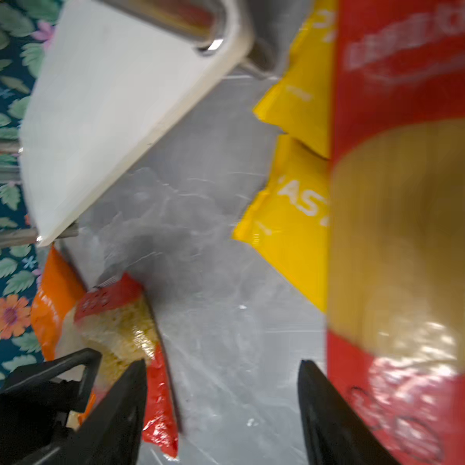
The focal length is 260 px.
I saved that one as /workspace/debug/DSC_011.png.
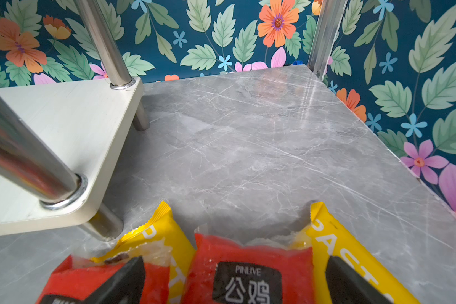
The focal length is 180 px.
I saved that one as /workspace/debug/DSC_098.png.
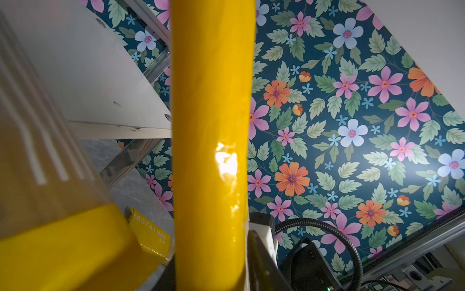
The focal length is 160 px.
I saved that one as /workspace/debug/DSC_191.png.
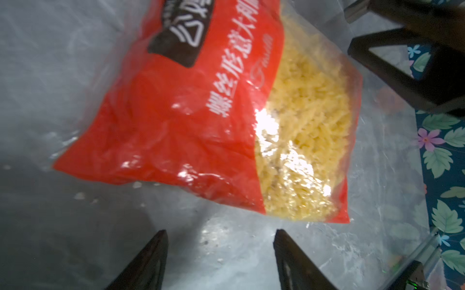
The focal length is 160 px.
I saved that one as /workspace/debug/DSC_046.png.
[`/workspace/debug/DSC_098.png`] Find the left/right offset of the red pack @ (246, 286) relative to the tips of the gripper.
right: 0.9 cm
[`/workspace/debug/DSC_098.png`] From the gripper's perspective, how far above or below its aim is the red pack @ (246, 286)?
down: 2.5 cm
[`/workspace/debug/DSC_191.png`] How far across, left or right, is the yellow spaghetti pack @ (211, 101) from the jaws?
left: 0.3 cm
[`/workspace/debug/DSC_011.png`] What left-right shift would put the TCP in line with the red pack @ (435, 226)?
right: 9.7 cm
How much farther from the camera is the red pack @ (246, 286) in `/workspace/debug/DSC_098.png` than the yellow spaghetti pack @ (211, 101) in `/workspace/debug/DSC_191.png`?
6.4 cm
